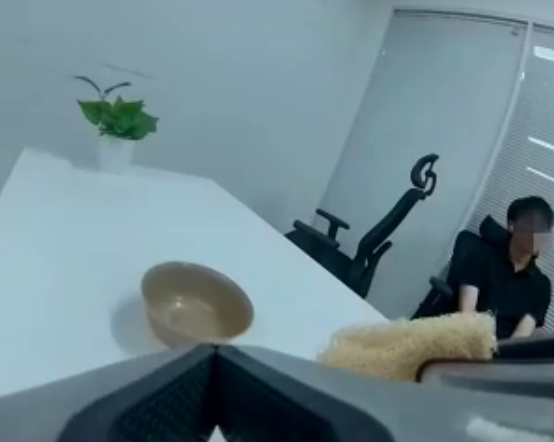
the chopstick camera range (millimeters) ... Not in frame.
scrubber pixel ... [416, 347]
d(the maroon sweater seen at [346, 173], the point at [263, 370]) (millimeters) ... Not visible.
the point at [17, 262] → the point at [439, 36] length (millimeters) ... 2476
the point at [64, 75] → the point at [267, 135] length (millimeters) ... 1315
